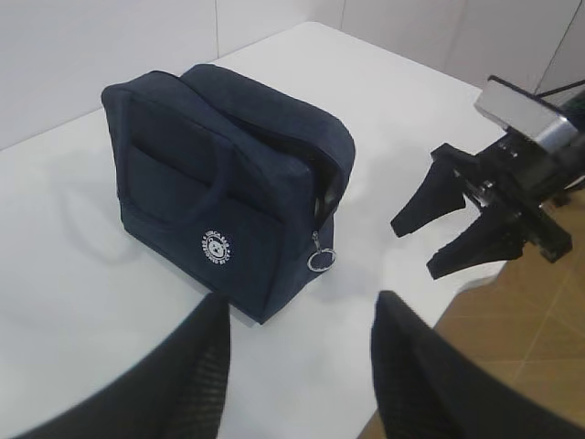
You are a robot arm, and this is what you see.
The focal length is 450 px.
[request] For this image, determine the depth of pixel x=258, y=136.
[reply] Its depth is about 38.3 centimeters.
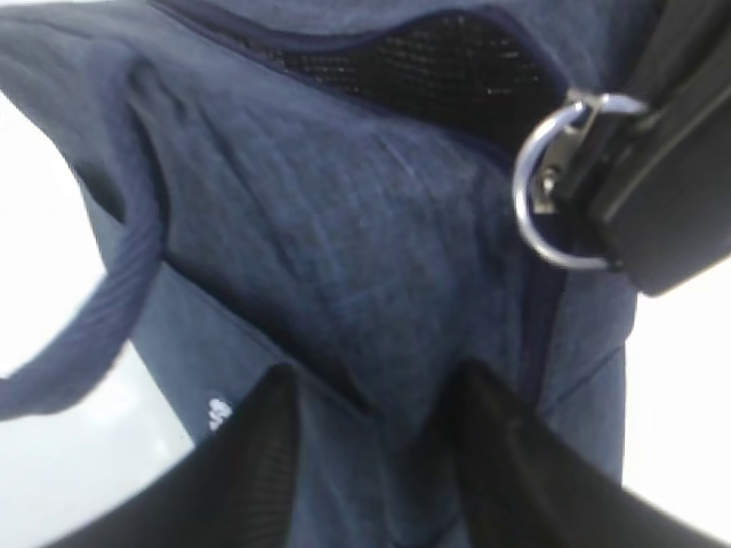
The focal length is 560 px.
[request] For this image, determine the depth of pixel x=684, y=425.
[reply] Its depth is about 26.3 centimeters.
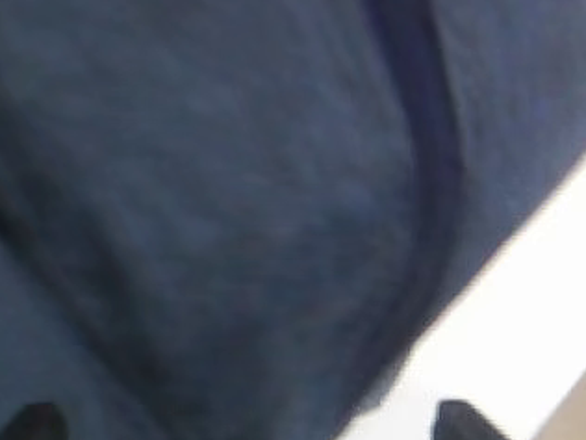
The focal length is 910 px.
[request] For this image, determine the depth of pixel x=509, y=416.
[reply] Its depth is about 31.6 centimeters.
